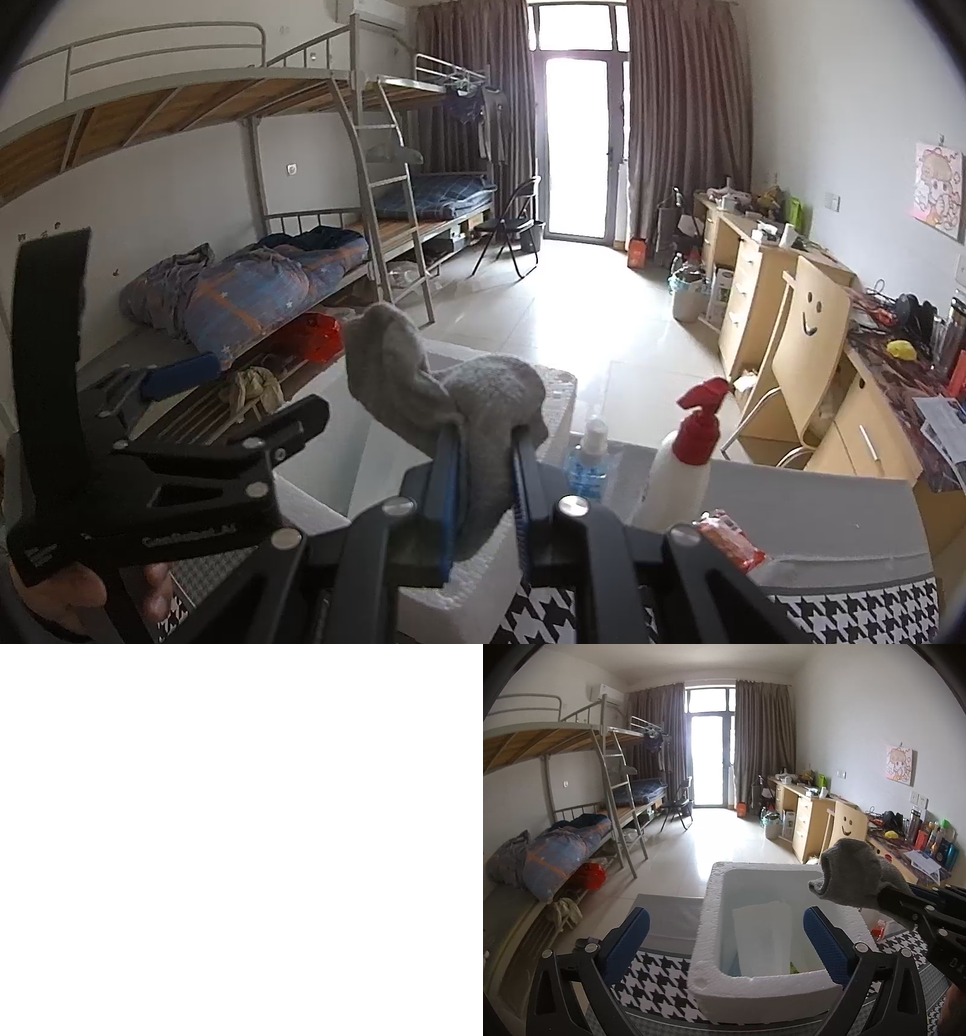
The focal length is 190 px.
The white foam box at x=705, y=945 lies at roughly 0.5 ft from the camera.
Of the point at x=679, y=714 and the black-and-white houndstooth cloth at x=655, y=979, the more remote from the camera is the point at x=679, y=714.
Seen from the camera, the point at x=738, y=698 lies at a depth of 8.4 ft.
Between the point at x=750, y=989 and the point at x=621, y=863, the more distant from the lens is the point at x=621, y=863.
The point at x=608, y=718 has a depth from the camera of 7.0 ft.
